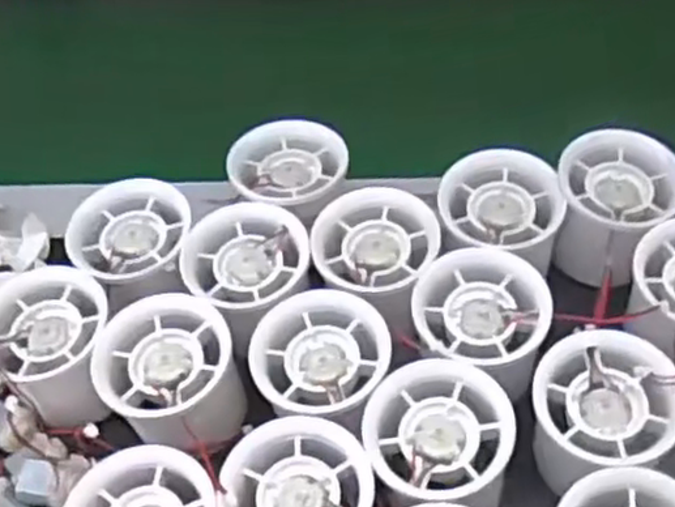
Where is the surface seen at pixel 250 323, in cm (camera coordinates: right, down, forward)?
(-3.7, 2.9, 37.3)

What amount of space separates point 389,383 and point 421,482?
0.040m

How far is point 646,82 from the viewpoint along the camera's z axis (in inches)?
32.48

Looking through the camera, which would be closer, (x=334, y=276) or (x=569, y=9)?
(x=334, y=276)

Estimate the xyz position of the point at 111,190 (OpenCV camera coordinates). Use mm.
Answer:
(-106, -30, 424)

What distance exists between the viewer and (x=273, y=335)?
370 mm

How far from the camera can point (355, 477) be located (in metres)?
0.330

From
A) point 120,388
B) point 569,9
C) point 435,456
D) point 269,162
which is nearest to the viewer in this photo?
point 435,456

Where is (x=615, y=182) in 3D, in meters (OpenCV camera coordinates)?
(0.128, -0.033, 0.402)

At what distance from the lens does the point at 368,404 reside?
343 mm

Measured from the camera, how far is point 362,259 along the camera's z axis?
15.43 inches

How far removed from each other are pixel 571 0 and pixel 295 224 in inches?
20.57

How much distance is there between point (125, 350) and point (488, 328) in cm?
15.2

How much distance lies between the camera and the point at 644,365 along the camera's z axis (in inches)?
13.43

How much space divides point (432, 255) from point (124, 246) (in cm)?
14.1

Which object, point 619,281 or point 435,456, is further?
point 619,281

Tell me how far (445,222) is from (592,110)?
1.683 ft

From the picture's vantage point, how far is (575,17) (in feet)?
2.681

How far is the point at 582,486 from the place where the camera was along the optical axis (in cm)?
31.5

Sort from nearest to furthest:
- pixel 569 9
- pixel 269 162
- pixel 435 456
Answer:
pixel 435 456
pixel 269 162
pixel 569 9

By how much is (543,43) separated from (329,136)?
0.471m

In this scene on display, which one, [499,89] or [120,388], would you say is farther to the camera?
[499,89]

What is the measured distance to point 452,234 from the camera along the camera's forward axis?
38.7 centimetres
